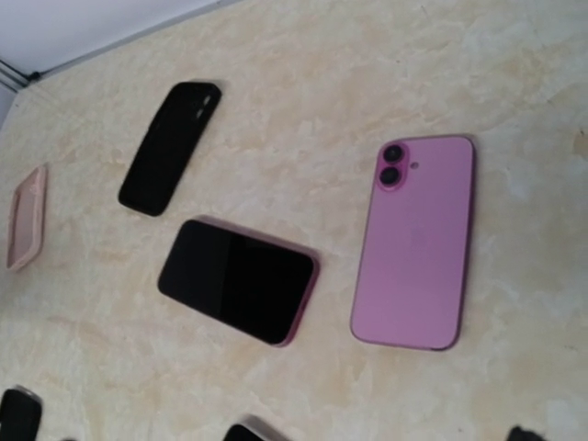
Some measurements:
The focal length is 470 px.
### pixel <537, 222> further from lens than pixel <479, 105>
No

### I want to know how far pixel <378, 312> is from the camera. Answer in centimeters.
It's 29.5 cm away.

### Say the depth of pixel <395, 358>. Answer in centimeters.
Depth: 28.5 cm.

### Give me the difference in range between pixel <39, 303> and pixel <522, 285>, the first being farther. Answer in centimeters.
I'd say 25.3 cm.

